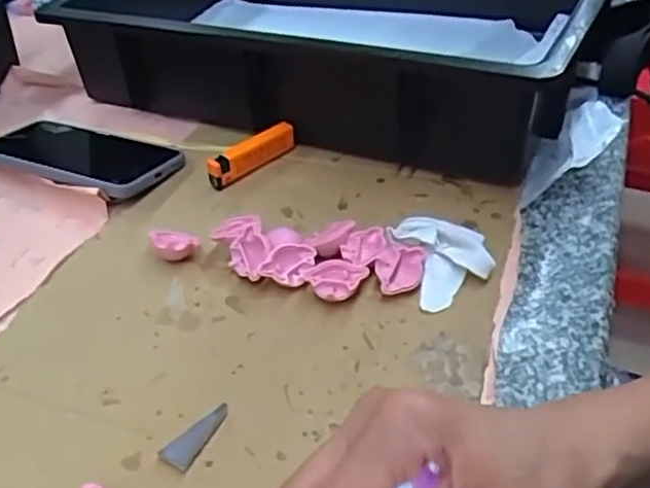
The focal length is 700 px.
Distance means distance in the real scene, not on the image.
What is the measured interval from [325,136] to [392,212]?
0.322 feet

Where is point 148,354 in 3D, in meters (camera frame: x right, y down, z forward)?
(-0.101, 0.064, 0.396)

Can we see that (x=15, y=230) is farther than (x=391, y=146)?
No

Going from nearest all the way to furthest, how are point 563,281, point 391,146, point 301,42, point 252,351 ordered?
1. point 252,351
2. point 563,281
3. point 301,42
4. point 391,146

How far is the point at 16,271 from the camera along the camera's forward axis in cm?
45.7

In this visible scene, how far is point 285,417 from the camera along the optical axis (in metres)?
0.361

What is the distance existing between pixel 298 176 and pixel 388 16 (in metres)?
0.327

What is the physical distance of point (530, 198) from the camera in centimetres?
51.3

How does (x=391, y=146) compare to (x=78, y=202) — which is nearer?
(x=78, y=202)

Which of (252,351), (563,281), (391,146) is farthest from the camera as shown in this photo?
(391,146)

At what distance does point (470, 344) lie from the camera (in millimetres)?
403

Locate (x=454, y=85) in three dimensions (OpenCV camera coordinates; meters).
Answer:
(0.083, -0.101, 0.451)

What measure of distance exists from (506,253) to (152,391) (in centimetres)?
24.4

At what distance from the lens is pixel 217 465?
1.112ft

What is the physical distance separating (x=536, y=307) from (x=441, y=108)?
0.145 meters

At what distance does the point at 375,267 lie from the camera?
17.06 inches

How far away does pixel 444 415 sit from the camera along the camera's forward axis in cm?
22.8

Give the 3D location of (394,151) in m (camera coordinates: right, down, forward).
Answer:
(0.056, -0.074, 0.562)

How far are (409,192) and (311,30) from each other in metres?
0.403

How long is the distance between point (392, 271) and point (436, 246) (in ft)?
0.116

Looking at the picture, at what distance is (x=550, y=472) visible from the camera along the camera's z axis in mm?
233

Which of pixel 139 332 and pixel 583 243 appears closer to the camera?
pixel 139 332

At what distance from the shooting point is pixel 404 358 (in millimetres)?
391
